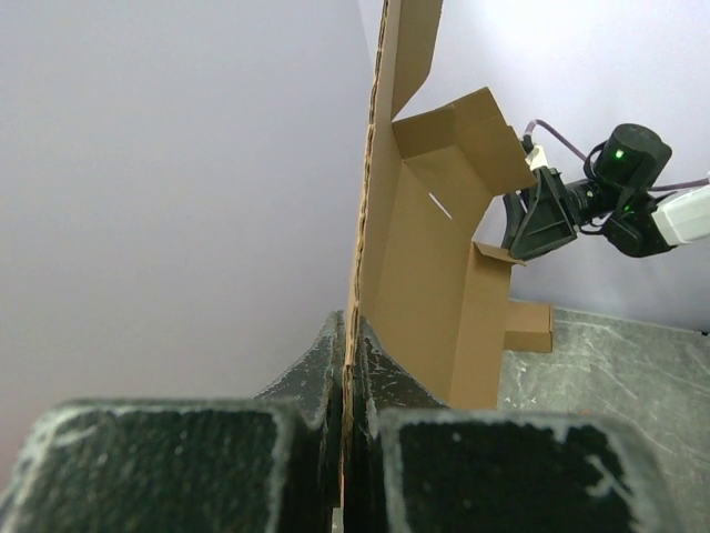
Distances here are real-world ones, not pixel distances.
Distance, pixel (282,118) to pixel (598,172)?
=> 20.3 inches
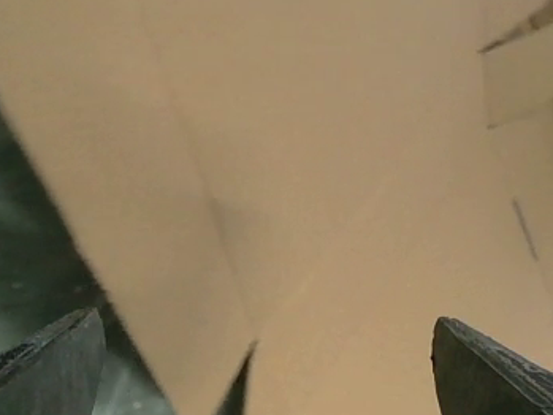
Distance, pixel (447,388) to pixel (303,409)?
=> 6.5 inches
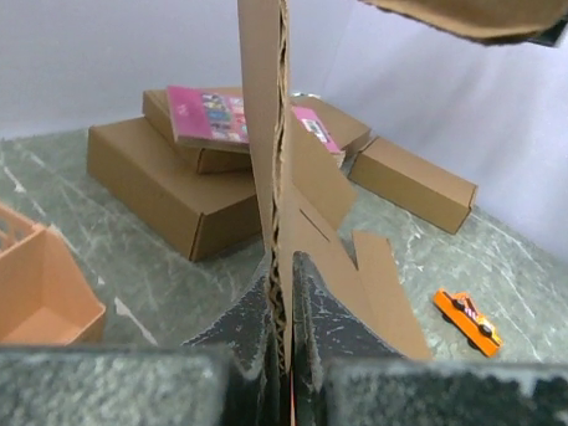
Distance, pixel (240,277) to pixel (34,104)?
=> 13.8 inches
